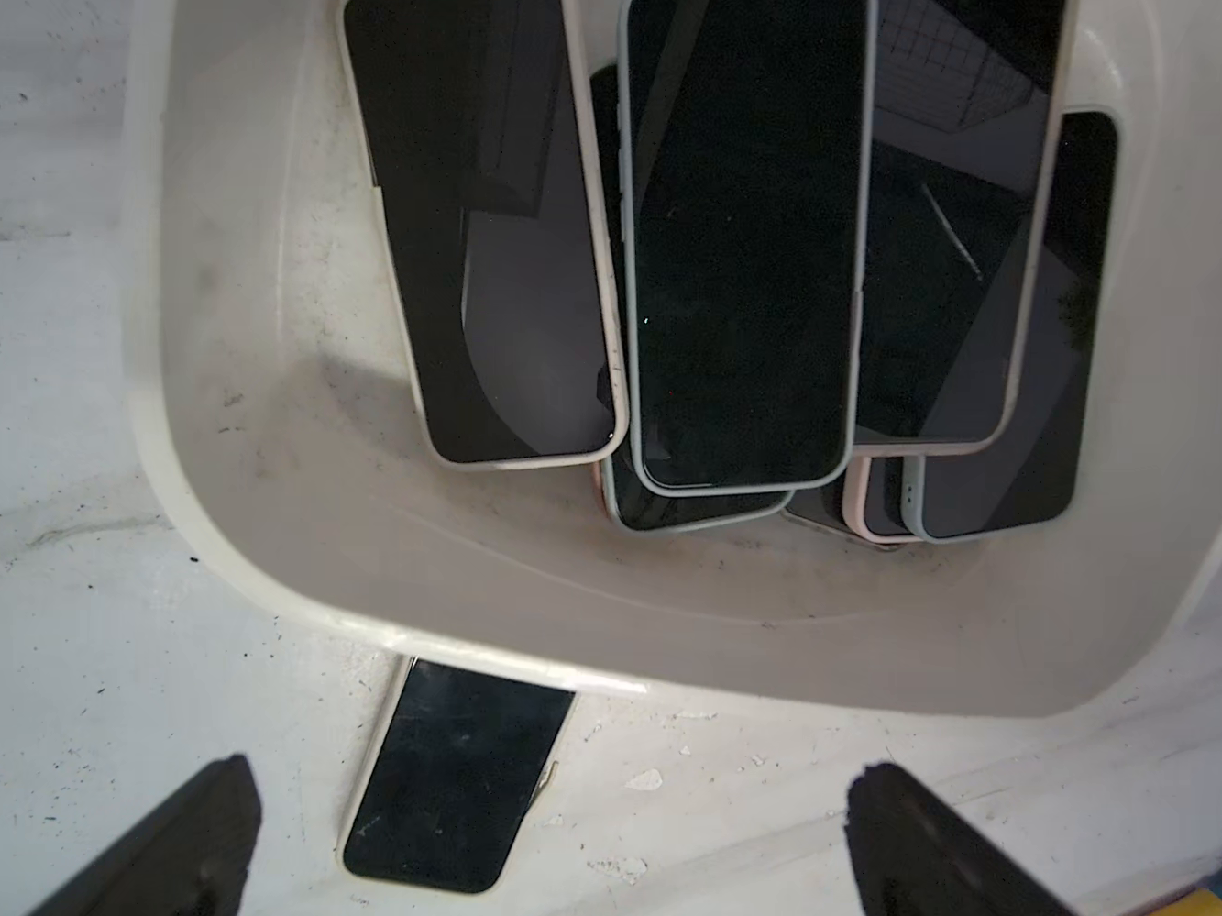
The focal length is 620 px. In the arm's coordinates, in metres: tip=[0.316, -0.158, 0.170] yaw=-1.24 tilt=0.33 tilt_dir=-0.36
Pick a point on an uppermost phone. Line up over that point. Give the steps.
Uppermost phone: pixel (742, 219)
Spot straight below the gripper: (479, 505)
Gap right in the picture ≈ 0.081 m
Gap up in the picture ≈ 0.093 m
Picture right, in the arm's axes = (cos(yaw), sin(yaw)) = (cos(-1.24), sin(-1.24)) = (0.325, -0.946)
Picture up, in the arm's axes = (-sin(yaw), cos(yaw)) = (0.946, 0.325)
Move = gap right × picture right + gap up × picture up = 0.081 × (0.325, -0.946) + 0.093 × (0.946, 0.325) = (0.114, -0.046) m
Target = tip + move = (0.316, -0.158) + (0.114, -0.046) = (0.430, -0.204) m
Distance to move = √(0.114² + (-0.046)²) = 0.123 m
Lined up before the move (within 0.02 m)? 0.123 ≥ 0.02, so no
